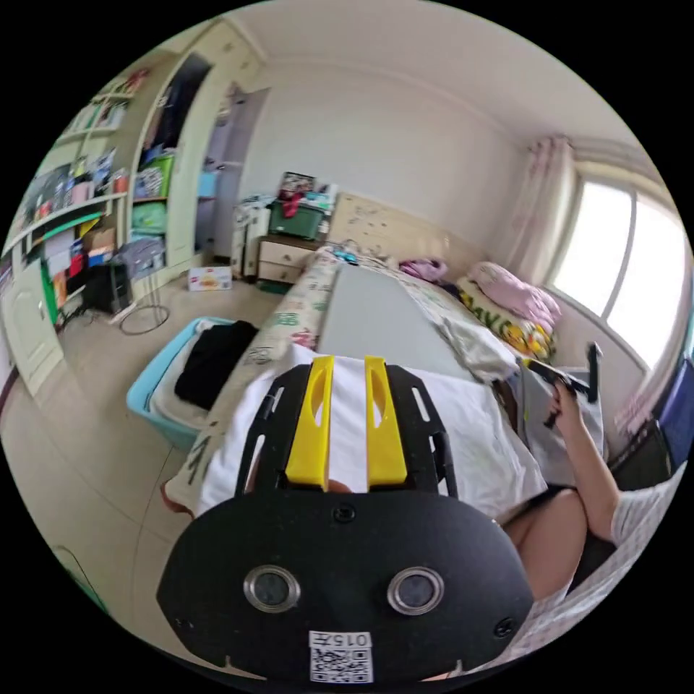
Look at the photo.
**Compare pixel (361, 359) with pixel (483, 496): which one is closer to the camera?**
pixel (483, 496)

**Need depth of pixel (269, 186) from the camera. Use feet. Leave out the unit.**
6.6

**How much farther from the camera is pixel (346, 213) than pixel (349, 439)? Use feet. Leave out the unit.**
6.3

